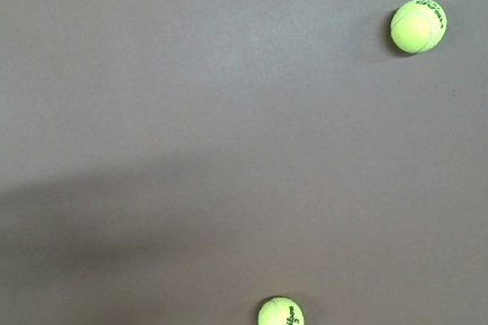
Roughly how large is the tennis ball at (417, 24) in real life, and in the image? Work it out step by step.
Actual size ≈ 6.6 cm
Edges: (400, 7), (437, 44)
Size in pixels = √((437 − 400)² + (44 − 7)²) = 52 px
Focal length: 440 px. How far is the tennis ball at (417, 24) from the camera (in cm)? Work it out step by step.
Distance = focal length × actual size / size in pixels = 440 × 6.6 / 52 = 55.8 cm
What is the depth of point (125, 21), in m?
0.595
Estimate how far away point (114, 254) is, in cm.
66.7
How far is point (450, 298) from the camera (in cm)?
68.4
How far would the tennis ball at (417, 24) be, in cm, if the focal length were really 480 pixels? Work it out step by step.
Distance = focal length × actual size / size in pixels = 480 × 6.6 / 52 = 60.9 cm
